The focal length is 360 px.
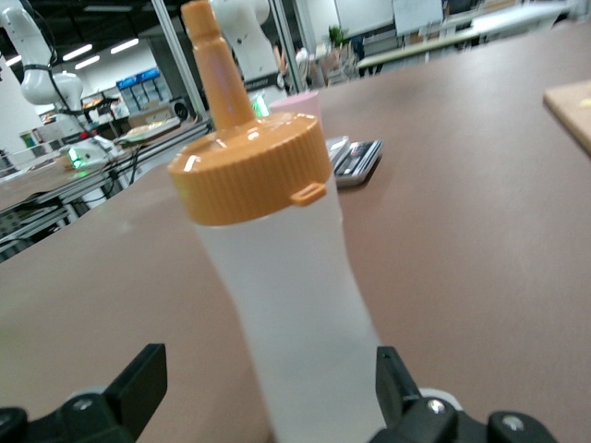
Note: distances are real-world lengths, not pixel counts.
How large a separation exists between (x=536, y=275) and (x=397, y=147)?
37.0 cm

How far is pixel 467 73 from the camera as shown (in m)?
0.985

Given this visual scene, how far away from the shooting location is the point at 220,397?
22.8cm

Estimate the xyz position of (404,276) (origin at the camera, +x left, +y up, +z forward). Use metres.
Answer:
(-0.085, -0.043, 0.285)

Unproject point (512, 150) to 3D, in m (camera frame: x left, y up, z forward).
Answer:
(-0.267, 0.090, 0.442)

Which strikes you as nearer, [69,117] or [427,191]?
[427,191]

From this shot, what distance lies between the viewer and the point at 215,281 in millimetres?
359

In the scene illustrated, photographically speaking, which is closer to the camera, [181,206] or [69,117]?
[181,206]

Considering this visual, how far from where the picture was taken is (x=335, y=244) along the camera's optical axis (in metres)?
0.134

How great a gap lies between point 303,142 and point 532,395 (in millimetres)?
171

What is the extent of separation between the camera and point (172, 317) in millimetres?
325

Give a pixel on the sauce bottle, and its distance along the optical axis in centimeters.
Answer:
(295, 305), 13.2 centimeters

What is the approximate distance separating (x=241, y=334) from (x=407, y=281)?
0.136m

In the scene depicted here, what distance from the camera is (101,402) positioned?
0.350 feet

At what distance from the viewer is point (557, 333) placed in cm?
20.0

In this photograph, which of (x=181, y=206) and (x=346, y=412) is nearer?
(x=346, y=412)

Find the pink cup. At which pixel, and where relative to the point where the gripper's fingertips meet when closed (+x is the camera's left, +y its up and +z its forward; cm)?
(301,100), offset (-1.6, 23.1, 33.4)

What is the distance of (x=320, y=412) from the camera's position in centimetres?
15.4

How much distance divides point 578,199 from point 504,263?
0.114 meters
